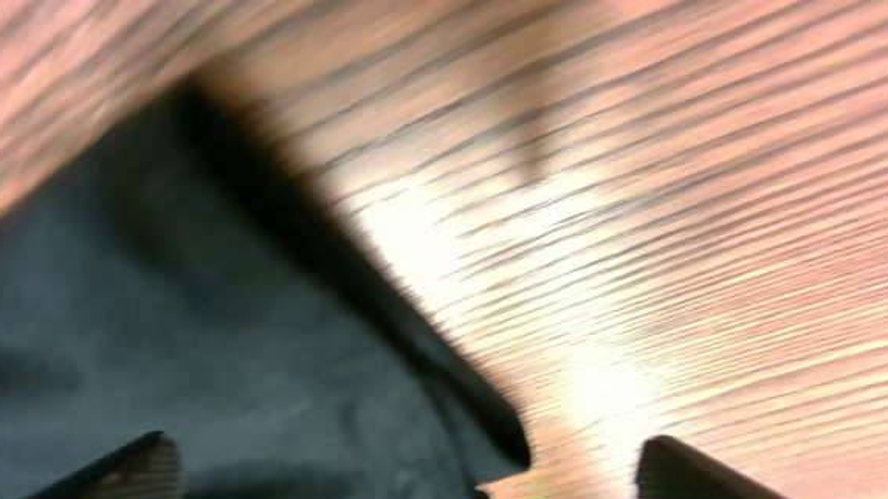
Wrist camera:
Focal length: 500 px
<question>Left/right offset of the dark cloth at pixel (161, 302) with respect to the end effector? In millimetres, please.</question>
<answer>I'd say 67 mm to the left.</answer>
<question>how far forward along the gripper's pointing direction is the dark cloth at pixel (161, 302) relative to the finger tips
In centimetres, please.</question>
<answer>Approx. 5 cm.</answer>
